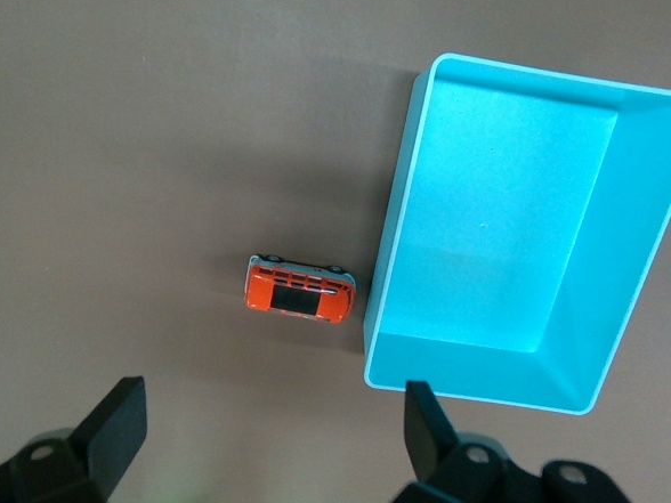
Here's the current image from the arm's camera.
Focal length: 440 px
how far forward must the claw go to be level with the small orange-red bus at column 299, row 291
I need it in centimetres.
Around 29.9 cm
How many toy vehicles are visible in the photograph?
One toy vehicle
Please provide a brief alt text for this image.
Toy van beside a blue bin
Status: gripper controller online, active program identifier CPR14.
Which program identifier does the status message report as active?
CPR14
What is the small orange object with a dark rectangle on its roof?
It is a toy vehicle resembling a van or bus.
